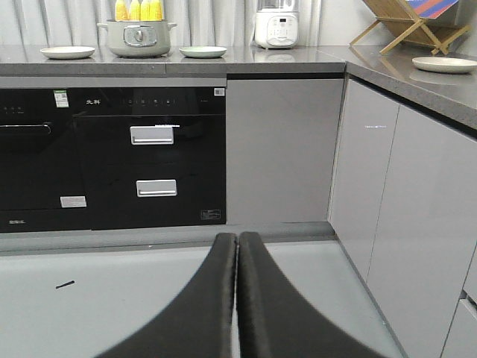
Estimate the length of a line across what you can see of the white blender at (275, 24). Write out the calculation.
Physical span ≈ 20.3 cm
Endpoints: (256, 24), (297, 24)
Span in the image = 297 - 256 = 41 px
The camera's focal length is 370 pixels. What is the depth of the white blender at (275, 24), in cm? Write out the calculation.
Depth = focal length * physical span / span in the image = 370 * 20.3 / 41 = 183.2 cm
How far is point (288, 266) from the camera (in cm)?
156.3
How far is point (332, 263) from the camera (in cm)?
158.0
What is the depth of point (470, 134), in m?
0.779
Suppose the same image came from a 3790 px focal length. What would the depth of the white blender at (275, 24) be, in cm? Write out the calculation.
Depth = focal length * physical span / span in the image = 3790 * 20.3 / 41 = 1876.5 cm
